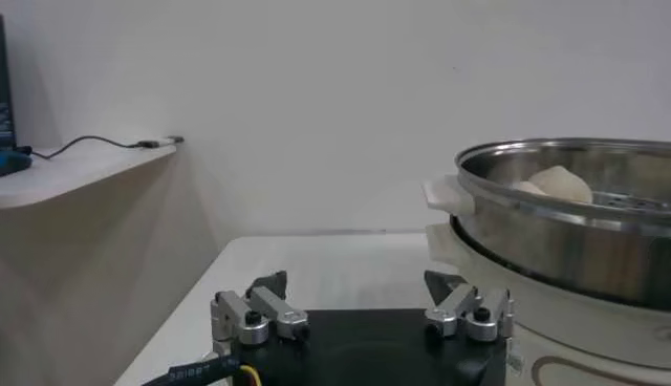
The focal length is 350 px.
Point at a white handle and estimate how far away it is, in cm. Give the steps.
Location: (448, 197)
Opposite edges: (428, 204), (467, 192)
Apparent size = sqrt((467 - 428)^2 + (204 - 192)^2) = 41 px
True size: about 4.0 cm
Distance = focal length * true size / apparent size = 350 * 4.0 / 41 = 34.1 cm
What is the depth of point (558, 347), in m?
0.29
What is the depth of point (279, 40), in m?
0.63
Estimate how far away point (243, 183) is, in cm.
71.4
